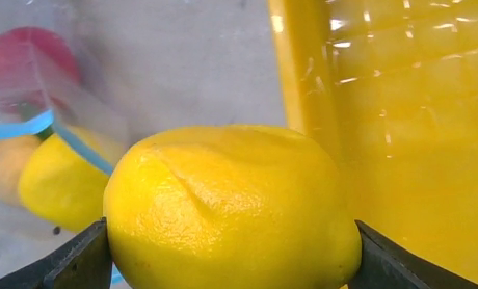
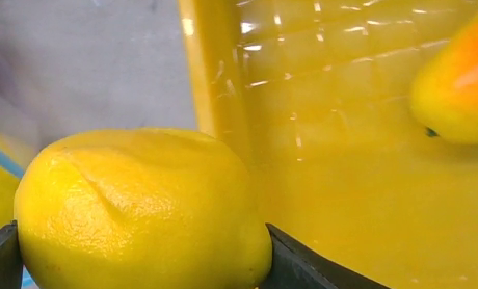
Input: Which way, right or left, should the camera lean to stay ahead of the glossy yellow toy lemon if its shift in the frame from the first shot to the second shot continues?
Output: left
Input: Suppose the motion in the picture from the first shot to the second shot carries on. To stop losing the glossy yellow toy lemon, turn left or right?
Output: left
